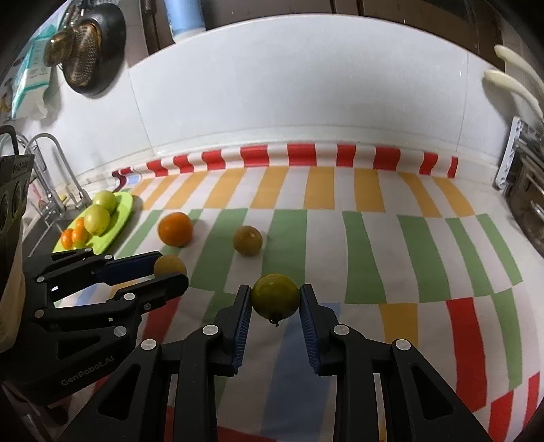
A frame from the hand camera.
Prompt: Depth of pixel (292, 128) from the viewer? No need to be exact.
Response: 12 inches.

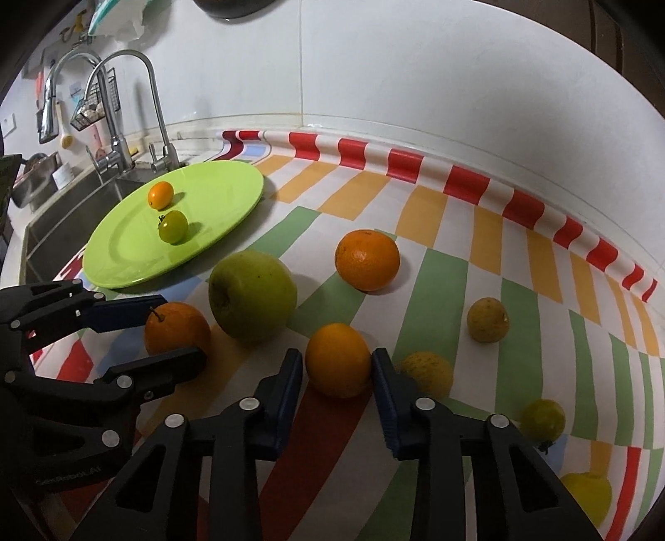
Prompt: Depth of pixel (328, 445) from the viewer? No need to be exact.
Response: 4 inches.

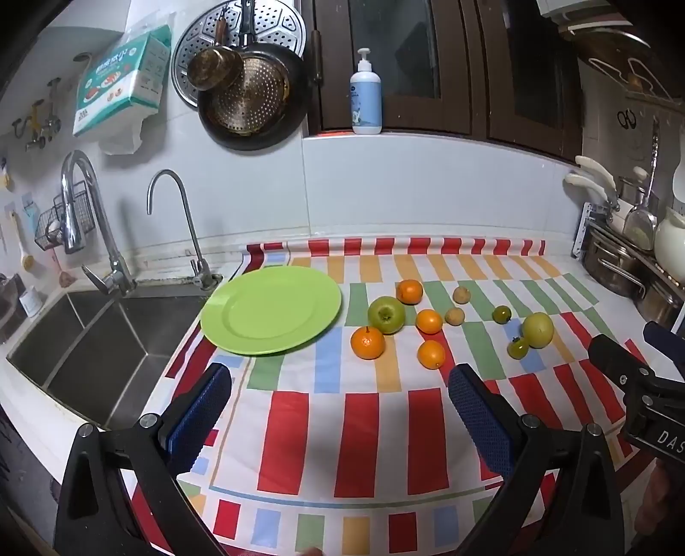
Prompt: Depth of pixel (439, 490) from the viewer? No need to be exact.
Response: 7 inches.

